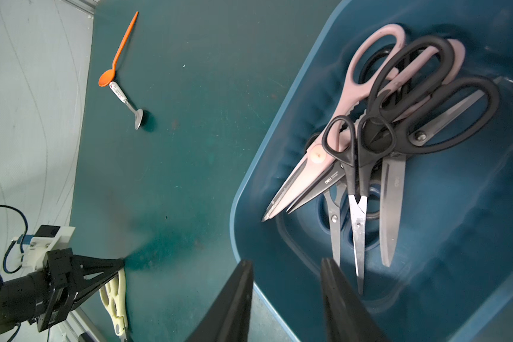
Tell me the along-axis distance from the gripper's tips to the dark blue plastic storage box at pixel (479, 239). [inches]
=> Looks like 1.5 inches.
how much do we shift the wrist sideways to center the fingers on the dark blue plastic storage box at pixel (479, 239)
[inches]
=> For the dark blue plastic storage box at pixel (479, 239): 5.4 inches right.
